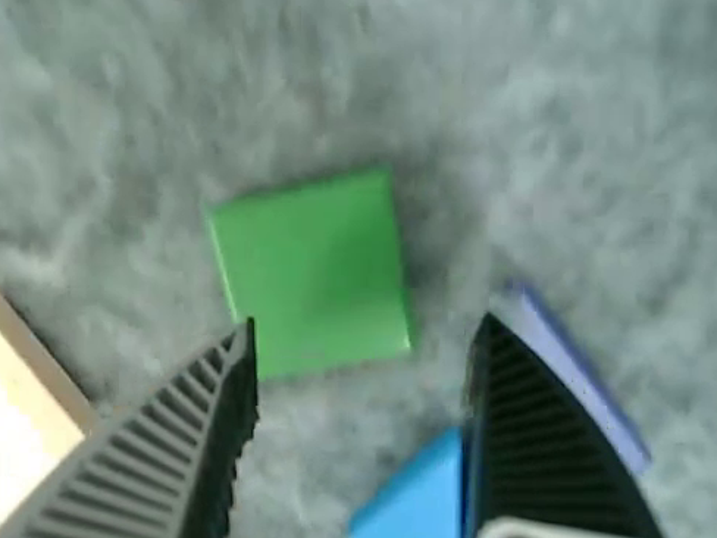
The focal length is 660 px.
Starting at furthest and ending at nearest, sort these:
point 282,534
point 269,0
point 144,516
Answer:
point 282,534, point 269,0, point 144,516

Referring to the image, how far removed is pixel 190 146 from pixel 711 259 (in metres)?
0.105

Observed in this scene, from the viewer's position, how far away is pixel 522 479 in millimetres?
86

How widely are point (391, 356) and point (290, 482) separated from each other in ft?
0.125

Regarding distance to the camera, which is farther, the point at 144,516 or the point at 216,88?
the point at 216,88

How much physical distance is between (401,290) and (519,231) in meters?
0.026

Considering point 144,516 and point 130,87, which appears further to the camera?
point 130,87

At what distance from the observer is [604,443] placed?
0.093m

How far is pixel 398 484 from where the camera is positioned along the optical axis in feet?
0.473

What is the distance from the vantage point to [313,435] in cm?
14.6

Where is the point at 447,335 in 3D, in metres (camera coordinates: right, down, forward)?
(0.019, 0.014, 0.140)

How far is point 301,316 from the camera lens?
131 mm

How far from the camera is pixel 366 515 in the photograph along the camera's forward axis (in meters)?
0.145

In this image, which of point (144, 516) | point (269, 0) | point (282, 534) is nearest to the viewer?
point (144, 516)

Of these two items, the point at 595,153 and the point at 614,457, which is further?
the point at 595,153

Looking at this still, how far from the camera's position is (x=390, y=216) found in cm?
12.5

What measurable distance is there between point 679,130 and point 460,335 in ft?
0.186

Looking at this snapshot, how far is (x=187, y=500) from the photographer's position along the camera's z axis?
0.081m

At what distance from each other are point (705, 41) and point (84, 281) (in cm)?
12.8

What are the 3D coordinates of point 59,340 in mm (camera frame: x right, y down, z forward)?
(-64, 15, 140)

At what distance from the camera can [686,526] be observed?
0.152 meters

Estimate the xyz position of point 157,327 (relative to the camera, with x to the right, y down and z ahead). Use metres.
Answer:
(-0.043, 0.012, 0.139)

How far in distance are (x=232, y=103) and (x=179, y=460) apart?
0.069 m
